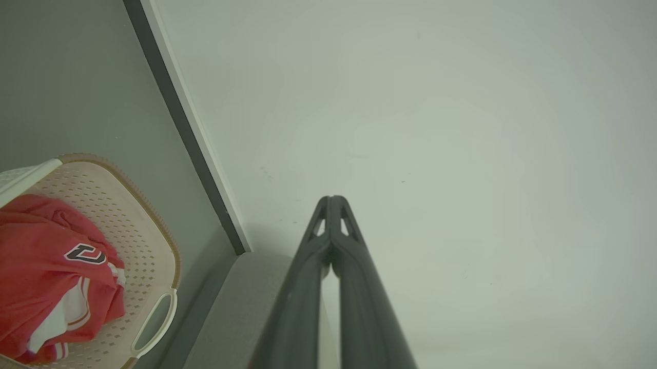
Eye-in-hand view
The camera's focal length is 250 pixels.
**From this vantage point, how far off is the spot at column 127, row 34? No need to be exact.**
0.49 m

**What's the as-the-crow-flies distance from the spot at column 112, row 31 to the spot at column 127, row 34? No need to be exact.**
0.04 m

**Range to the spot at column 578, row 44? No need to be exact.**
0.46 m

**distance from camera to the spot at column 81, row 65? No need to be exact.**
0.41 m

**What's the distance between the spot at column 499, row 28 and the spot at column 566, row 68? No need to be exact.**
0.16 m

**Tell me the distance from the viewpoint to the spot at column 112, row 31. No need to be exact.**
0.45 m

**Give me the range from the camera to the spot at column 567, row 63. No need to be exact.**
0.48 m

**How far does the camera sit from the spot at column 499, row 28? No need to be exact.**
0.47 m

